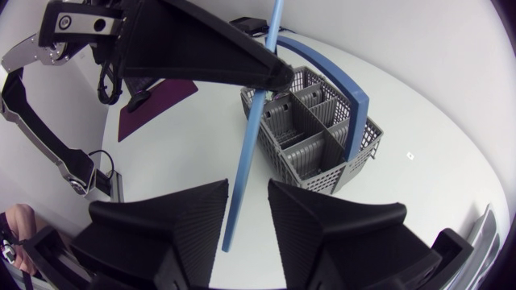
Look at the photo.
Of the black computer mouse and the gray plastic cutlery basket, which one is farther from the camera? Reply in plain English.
The black computer mouse, by depth.
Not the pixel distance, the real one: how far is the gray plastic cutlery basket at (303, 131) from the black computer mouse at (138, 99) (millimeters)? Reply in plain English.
About 635 mm, straight-line.
